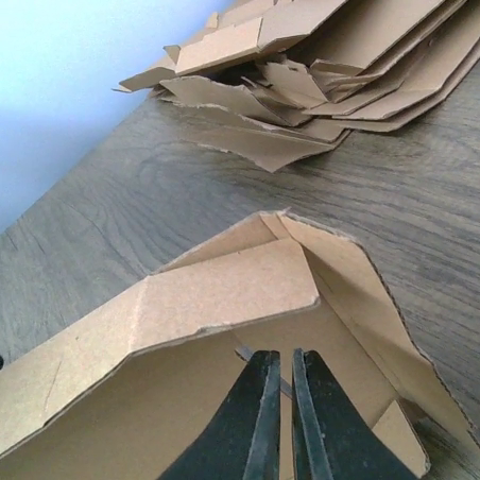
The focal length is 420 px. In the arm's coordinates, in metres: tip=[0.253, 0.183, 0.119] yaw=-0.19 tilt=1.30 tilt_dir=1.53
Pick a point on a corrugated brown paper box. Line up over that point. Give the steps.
Corrugated brown paper box: pixel (106, 403)
Where the gripper would land: (285, 374)
Gap right in the image ≈ -0.055 m
Gap up in the image ≈ 0.004 m
Image right, in the arm's axes = (cos(yaw), sin(yaw)) = (cos(-0.19), sin(-0.19)) = (0.982, -0.189)
Image up, in the arm's axes = (-sin(yaw), cos(yaw)) = (0.189, 0.982)
Move = gap right × image right + gap up × image up = -0.055 × (0.982, -0.189) + 0.004 × (0.189, 0.982) = (-0.053, 0.014) m
Target = tip + move = (0.253, 0.183) + (-0.053, 0.014) = (0.200, 0.197) m
Length of the move = √((-0.053)² + 0.014²) = 0.055 m
Lined up to begin with (within 0.02 m)? 0.055 ≥ 0.02, so no
